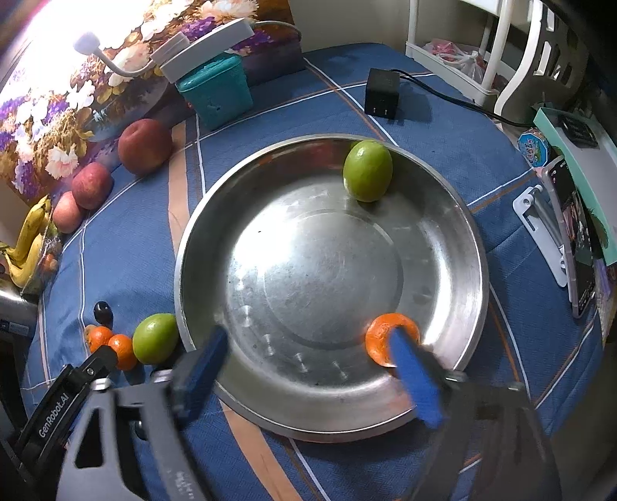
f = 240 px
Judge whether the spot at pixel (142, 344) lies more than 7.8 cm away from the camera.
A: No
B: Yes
B

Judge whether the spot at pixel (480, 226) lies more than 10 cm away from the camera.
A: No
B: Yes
B

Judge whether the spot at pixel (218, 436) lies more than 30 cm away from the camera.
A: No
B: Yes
A

